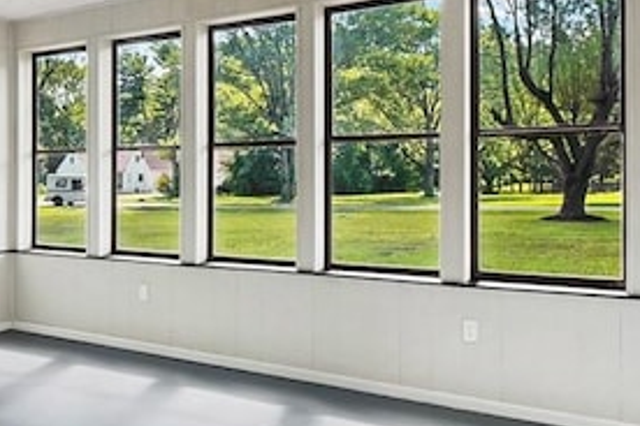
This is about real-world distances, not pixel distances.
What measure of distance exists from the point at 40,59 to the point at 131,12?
135cm

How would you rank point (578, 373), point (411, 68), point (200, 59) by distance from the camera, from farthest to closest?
point (200, 59) > point (411, 68) > point (578, 373)

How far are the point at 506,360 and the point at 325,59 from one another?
244cm

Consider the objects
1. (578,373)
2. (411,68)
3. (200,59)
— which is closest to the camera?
(578,373)

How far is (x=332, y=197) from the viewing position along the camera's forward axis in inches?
201

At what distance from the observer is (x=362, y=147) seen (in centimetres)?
494

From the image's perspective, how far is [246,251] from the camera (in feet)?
18.1

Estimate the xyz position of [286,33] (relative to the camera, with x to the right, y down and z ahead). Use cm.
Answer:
(-25, -136, 523)

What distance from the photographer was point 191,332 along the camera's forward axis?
18.4 ft

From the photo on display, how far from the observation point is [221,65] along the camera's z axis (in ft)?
18.4

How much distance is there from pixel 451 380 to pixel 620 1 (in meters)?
2.49

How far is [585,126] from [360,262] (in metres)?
1.79

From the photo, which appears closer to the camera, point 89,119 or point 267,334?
point 267,334

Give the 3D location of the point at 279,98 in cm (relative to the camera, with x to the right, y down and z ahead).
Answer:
(-31, -87, 527)

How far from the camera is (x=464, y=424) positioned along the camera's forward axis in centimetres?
407

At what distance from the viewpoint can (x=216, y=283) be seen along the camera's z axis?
17.9ft

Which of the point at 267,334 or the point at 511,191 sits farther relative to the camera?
the point at 267,334

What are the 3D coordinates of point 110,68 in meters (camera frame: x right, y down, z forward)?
(-1.87, -1.30, 6.22)

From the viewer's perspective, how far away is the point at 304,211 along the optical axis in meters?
5.05

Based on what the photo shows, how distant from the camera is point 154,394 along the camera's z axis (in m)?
4.67

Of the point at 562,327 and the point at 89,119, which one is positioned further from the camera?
the point at 89,119

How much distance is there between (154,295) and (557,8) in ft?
12.4

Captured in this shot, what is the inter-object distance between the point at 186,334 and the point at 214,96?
1.94m
